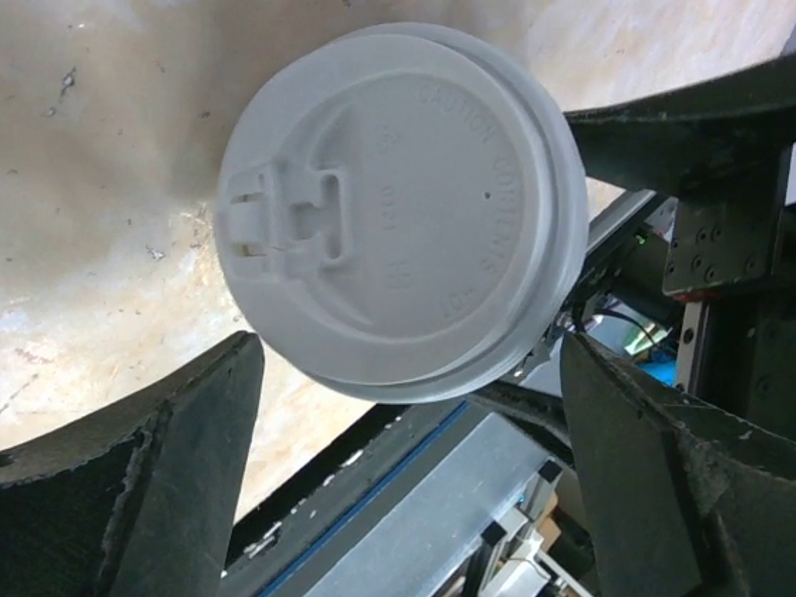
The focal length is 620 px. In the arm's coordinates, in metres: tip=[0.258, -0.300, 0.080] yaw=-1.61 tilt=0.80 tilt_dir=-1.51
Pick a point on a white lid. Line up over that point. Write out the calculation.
White lid: pixel (400, 210)
Where the gripper would land: (248, 220)
Error right in the image ≈ 0.009 m
Error up in the image ≈ 0.032 m
Image right, in the arm's axes = (cos(yaw), sin(yaw)) = (cos(-1.61), sin(-1.61)) = (-0.039, -0.999)
Image up, in the arm's axes = (-sin(yaw), cos(yaw)) = (0.999, -0.039)
Move = error right · image right + error up · image up = 0.009 · (-0.039, -0.999) + 0.032 · (0.999, -0.039) = (0.032, -0.010) m
Goal = tip + move = (0.258, -0.300) + (0.032, -0.010) = (0.290, -0.310) m
Length of the move = √(0.032² + (-0.010)²) = 0.034 m
Lined up to begin with (within 0.02 m)? 0.034 ≥ 0.02, so no
